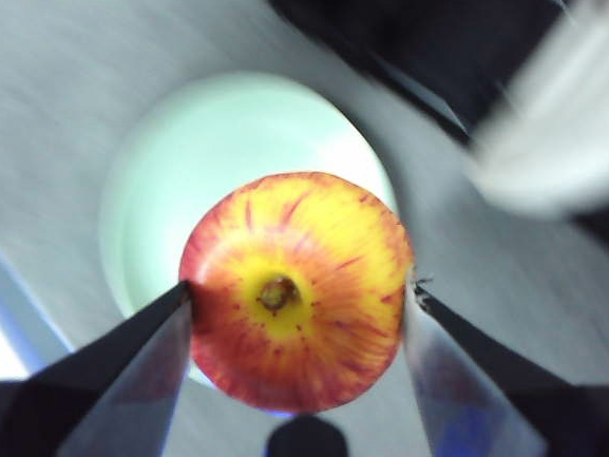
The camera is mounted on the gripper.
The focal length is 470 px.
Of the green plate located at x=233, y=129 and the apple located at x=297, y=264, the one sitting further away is the green plate.
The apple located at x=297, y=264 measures 2.3 inches across.
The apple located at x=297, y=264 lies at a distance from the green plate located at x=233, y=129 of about 9.6 inches.
